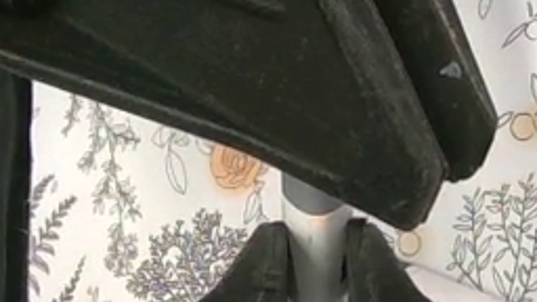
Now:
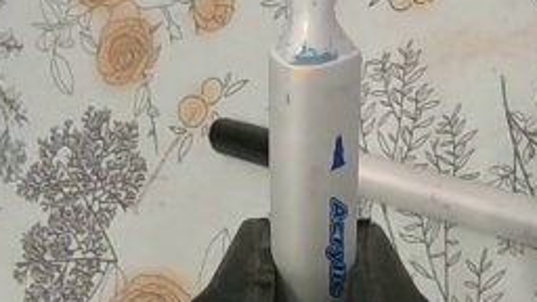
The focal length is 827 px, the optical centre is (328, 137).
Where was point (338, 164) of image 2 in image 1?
moved
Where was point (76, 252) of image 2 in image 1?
out of view
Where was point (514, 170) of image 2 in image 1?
out of view
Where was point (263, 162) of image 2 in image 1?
hidden
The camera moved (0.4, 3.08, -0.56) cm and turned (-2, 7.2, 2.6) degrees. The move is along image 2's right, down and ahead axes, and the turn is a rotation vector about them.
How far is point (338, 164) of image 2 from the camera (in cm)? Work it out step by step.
Match in image 1: it moved, so can't triangulate
Depth by eye ≈ 11.4 cm
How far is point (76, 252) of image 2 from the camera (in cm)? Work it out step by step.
Match in image 1: out of view, so can't triangulate
Depth by eye ≈ 29.9 cm
